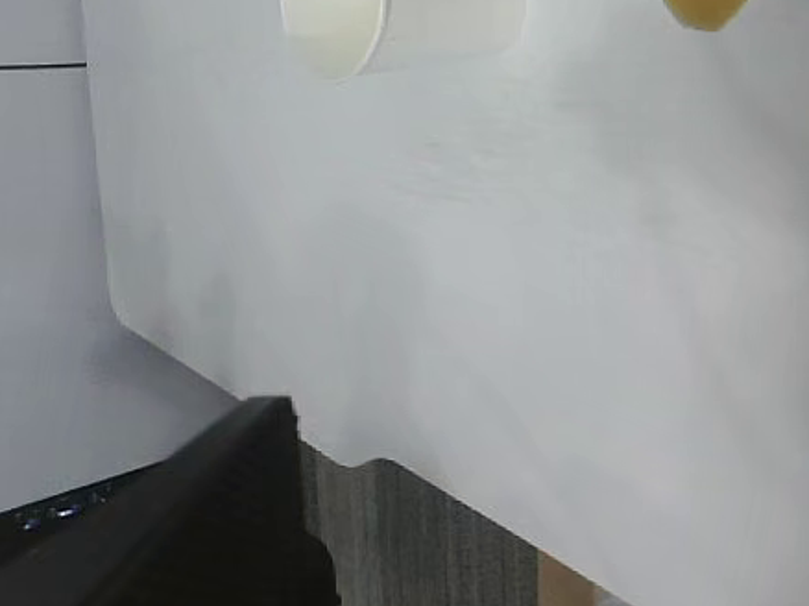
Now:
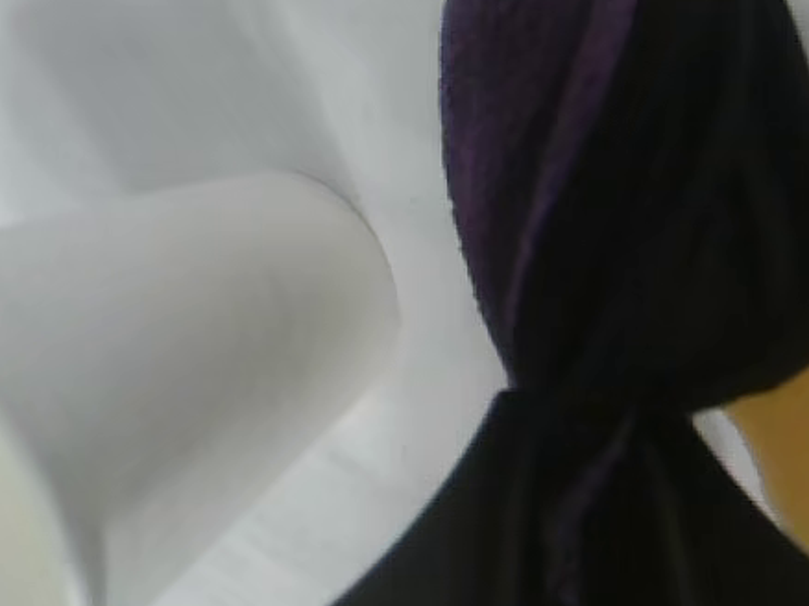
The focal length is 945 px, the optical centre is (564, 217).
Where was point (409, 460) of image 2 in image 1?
[520, 63]
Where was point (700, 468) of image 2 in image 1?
on the gripper
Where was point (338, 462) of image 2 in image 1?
[492, 79]
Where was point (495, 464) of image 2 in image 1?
on the gripper
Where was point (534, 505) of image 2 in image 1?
on the gripper
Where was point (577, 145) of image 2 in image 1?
out of view
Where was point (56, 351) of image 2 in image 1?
out of view
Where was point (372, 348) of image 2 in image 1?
out of view
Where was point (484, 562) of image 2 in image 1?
on the gripper
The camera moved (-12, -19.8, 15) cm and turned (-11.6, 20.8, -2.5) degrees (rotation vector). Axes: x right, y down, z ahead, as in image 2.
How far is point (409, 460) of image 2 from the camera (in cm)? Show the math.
Match in image 1: (520, 63)
Lens distortion: small
Corrected for the turn = (520, 63) rotated by (11.6, -20.8, 2.5) degrees = (151, -180)
Disparity in y = -180 - 460 = -640 px
Pixels from centre = -180 - 217 = -397 px
Depth = (focal length × move down - pixels from centre × move ahead) / disparity = (945 × (-19.8) - (-397) × 15) / (-640) = (-18711 - (-5955)) / (-640) = -12756 / (-640) = 19.9 cm
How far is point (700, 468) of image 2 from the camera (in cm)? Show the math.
Match in image 1: it moves with the camera, so can't triangulate
Depth ≈ 9.6 cm
